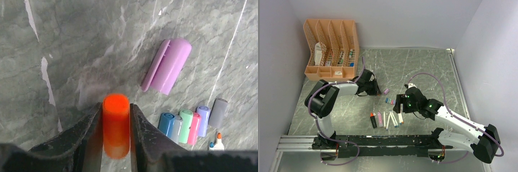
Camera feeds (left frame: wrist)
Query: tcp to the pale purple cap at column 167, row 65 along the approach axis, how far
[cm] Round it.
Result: 2
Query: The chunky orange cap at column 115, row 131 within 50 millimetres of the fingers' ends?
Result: yep
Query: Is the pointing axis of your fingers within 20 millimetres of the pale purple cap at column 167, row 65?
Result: nope
